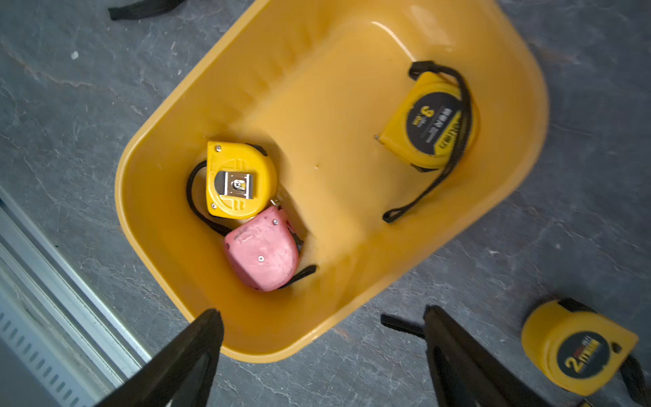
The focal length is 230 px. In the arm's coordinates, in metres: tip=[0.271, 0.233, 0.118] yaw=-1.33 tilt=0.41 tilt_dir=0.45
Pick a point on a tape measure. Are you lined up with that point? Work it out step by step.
Tape measure: at (430, 130)
Spot straight below the gripper: (333, 251)
Offset right in the image ≈ 0.069 m
Offset up in the image ≈ 0.090 m
Image right, in the arm's axes = (cos(yaw), sin(yaw)) = (cos(-1.33), sin(-1.33)) = (0.238, -0.971)
Image up, in the arm's axes = (-sin(yaw), cos(yaw)) = (0.971, 0.238)
Move = offset right × image right + offset up × image up = 0.069 × (0.238, -0.971) + 0.090 × (0.971, 0.238) = (0.104, -0.046) m
New position = tip + move = (0.271, 0.233) + (0.104, -0.046) = (0.375, 0.187) m
Distance to move = √(0.104² + (-0.046)²) = 0.114 m
Lined up (within 0.02 m)? 0.114 ≥ 0.02, so no
